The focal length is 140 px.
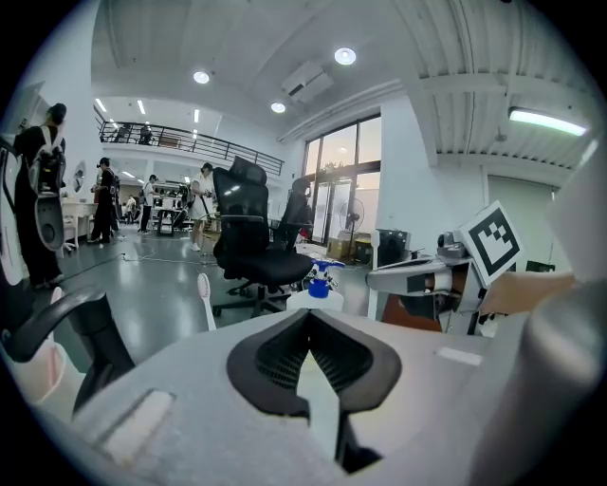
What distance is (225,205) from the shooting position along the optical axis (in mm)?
819

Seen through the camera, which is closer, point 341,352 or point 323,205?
point 341,352

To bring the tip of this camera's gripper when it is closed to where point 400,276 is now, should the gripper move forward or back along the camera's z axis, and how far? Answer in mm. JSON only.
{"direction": "forward", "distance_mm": 42}

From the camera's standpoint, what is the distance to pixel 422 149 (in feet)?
7.491

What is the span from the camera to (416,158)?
240.0 cm

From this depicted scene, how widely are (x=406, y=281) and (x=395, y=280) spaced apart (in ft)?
0.046

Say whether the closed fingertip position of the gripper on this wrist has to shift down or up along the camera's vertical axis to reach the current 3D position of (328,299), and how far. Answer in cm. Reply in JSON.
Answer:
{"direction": "down", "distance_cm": 3.5}

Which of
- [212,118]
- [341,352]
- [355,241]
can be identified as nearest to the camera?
[341,352]

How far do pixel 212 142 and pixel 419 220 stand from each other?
21.511ft

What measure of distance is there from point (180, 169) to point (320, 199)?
489.0 cm

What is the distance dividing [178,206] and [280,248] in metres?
4.767

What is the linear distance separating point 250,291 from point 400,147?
4.008 metres

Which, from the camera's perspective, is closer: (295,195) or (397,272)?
(397,272)

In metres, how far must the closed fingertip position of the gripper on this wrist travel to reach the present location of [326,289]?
0.097

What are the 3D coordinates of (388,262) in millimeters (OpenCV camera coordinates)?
(1499, 420, 2377)

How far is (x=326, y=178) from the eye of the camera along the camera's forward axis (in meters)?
4.643

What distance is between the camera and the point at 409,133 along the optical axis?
242.9 centimetres

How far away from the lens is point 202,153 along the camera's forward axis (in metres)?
3.826

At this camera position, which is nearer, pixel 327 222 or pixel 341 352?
pixel 341 352

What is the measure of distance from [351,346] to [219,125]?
21.211 ft

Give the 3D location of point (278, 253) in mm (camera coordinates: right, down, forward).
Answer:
(-198, 106, 1026)

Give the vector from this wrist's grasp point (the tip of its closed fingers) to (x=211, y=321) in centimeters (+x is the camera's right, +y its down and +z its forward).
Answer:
(-12.7, 5.0, 3.8)

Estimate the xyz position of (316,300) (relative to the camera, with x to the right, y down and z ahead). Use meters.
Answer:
(0.015, 0.086, 0.191)

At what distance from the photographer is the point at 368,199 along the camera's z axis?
3649 millimetres

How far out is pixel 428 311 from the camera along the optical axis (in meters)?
0.153

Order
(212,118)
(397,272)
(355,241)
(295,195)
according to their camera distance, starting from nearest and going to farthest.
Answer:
(397,272) → (295,195) → (355,241) → (212,118)

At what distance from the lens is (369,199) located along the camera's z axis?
11.899 ft
